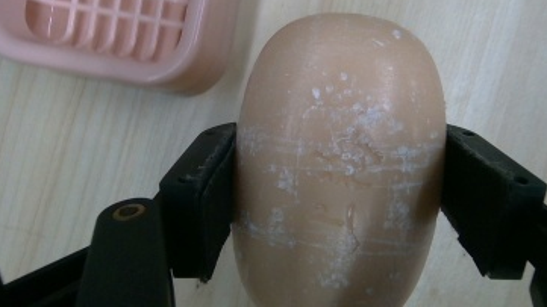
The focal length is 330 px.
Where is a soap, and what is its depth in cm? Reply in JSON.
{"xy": [343, 126], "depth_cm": 7.3}
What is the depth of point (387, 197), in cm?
7.5
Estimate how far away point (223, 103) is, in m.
0.15
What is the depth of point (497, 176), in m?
0.07
